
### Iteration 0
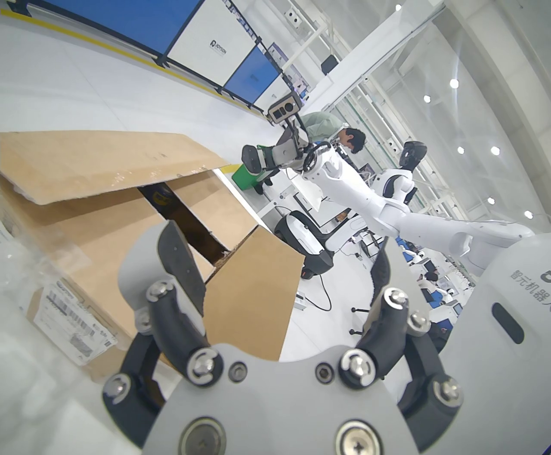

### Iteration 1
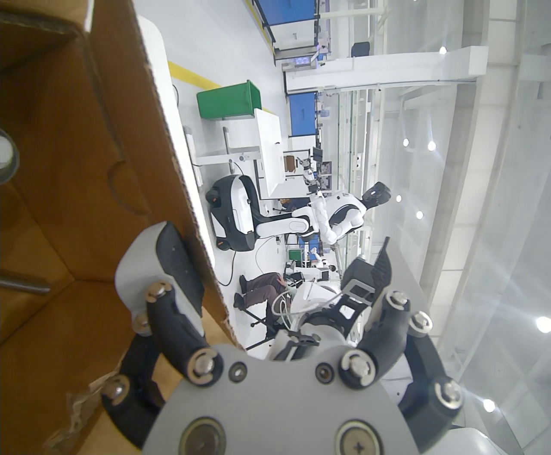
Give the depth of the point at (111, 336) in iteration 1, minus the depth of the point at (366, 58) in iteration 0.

-3.886 m

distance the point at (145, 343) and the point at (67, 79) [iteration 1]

0.187 m

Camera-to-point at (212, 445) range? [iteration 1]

0.045 m

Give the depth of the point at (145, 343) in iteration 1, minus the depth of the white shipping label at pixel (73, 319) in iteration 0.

-0.099 m

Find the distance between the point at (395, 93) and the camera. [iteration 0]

5.233 m

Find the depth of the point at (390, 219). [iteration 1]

6.119 m

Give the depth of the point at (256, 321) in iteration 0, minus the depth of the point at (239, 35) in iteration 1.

-2.372 m

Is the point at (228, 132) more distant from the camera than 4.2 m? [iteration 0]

nope

